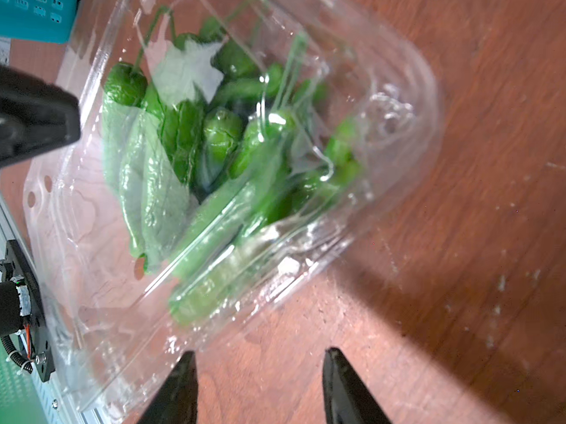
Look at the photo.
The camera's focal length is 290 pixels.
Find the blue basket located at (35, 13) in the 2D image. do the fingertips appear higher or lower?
Lower

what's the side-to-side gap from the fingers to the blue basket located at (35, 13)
Left: 201 mm

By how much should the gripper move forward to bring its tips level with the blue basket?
225 mm

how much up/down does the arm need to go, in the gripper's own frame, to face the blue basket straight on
Up: 113 mm

